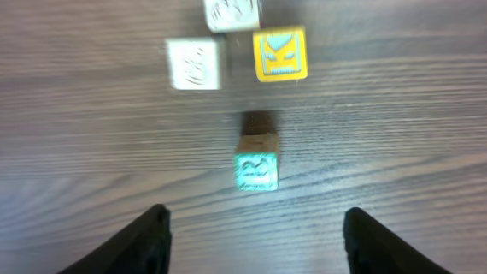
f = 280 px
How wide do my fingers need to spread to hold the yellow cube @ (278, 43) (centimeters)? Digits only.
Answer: 3.0
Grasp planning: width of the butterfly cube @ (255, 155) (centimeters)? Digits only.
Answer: 3.1
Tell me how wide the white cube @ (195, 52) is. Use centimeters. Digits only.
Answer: 3.3
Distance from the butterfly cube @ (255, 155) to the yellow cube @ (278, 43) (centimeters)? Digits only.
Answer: 7.4
